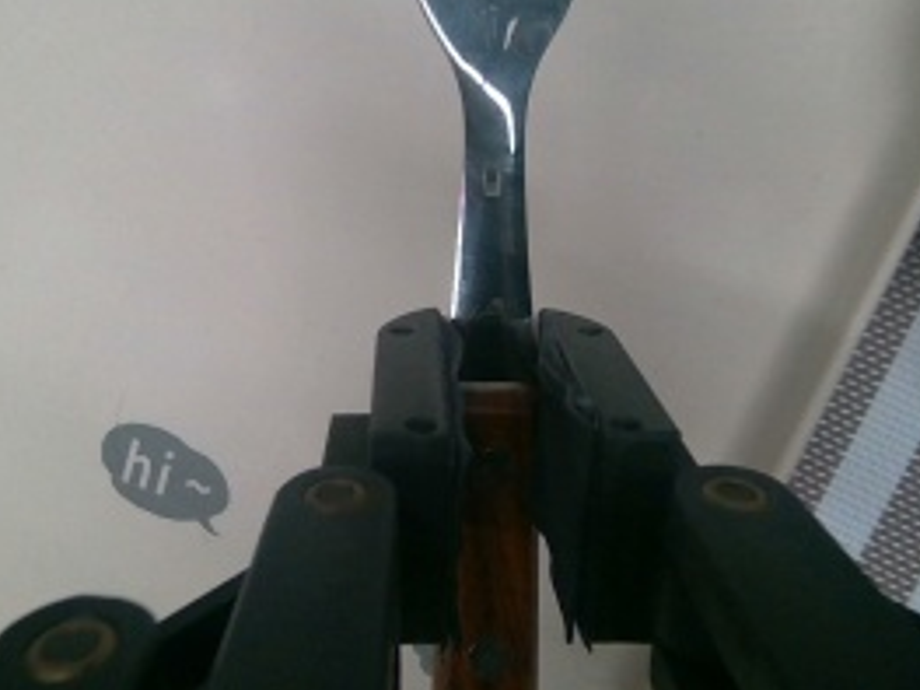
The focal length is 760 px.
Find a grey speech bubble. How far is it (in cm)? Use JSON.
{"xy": [169, 478], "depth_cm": 17.1}
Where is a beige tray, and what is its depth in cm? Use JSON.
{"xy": [71, 127], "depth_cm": 17.6}
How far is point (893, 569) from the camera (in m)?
0.148
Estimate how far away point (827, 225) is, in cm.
14.9
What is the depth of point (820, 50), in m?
0.149
